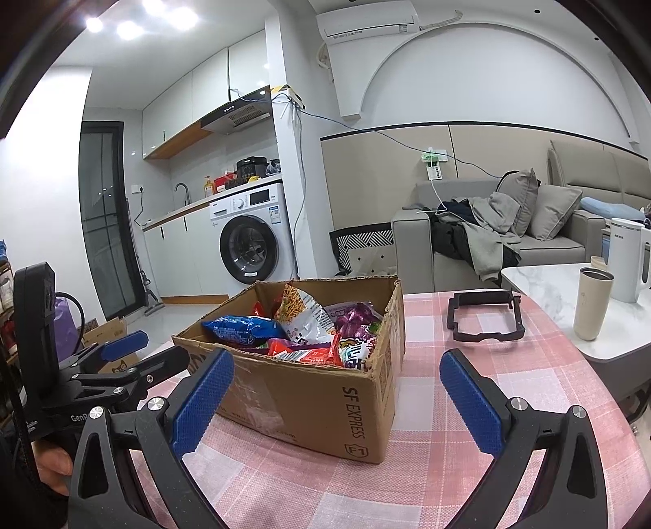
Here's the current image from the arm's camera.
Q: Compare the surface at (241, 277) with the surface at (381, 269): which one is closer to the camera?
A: The surface at (241, 277)
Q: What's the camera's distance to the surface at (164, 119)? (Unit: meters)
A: 1.93 meters
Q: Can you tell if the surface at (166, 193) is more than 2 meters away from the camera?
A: Yes
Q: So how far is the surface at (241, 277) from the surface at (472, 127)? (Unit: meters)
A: 2.38 meters
